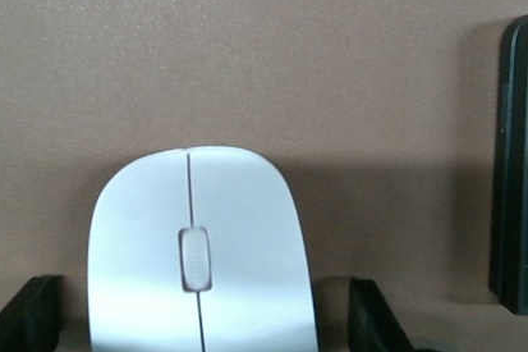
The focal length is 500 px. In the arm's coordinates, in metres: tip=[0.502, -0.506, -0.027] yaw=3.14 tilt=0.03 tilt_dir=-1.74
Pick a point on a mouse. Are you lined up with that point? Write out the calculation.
Mouse: at (202, 284)
Going straight down, the gripper lands at: (204, 290)
Error right in the picture ≈ 0.002 m
Error up in the picture ≈ 0.016 m
Picture right, in the arm's axes = (cos(yaw), sin(yaw)) = (cos(3.14), sin(3.14)) = (-1.000, 0.002)
Picture up, in the arm's axes = (-sin(yaw), cos(yaw)) = (-0.002, -1.000)
Move = error right × picture right + error up × picture up = 0.002 × (-1.000, 0.002) + 0.016 × (-0.002, -1.000) = (-0.002, -0.016) m
New position = tip + move = (0.502, -0.506) + (-0.002, -0.016) = (0.500, -0.522) m
Length of the move = √((-0.002)² + (-0.016)²) = 0.016 m
Lined up (within 0.02 m)? 0.016 < 0.02, so yes
